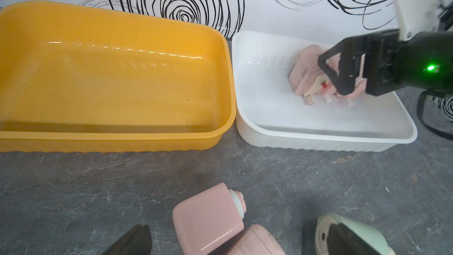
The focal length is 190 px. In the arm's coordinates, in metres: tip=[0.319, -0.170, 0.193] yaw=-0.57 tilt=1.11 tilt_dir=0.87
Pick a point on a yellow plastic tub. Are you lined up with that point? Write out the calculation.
Yellow plastic tub: at (82, 79)
Going straight down, the gripper lands at: (208, 250)
Error right in the picture: about -0.232 m
Error up in the picture: about 0.242 m
Picture right, in the arm's axes = (cos(yaw), sin(yaw)) = (cos(-0.57), sin(-0.57)) = (0.842, -0.540)
Picture up, in the arm's axes = (-sin(yaw), cos(yaw)) = (0.540, 0.842)
Move = error right * picture right + error up * picture up = -0.232 * (0.842, -0.540) + 0.242 * (0.540, 0.842) = (-0.065, 0.329) m
Target = tip + move = (0.319, -0.170) + (-0.065, 0.329) = (0.254, 0.159) m
Length of the move = sqrt((-0.065)^2 + 0.329^2) = 0.335 m
Lined up (within 0.02 m)? 0.335 >= 0.02, so no
